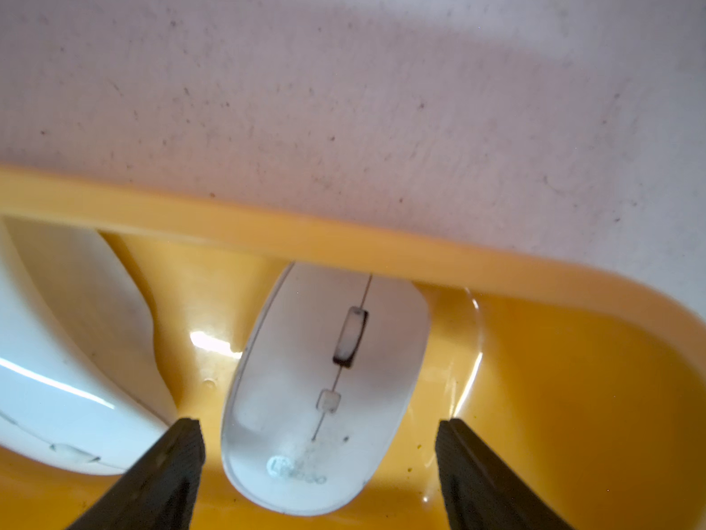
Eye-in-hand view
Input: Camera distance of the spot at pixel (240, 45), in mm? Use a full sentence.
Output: The spot at pixel (240, 45) lies at roughly 91 mm from the camera.
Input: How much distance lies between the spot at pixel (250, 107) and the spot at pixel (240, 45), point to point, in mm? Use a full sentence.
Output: The segment joining the spot at pixel (250, 107) and the spot at pixel (240, 45) has a length of 16 mm.
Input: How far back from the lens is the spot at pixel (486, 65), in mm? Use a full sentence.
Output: The estimated depth of the spot at pixel (486, 65) from the camera is 100 mm.
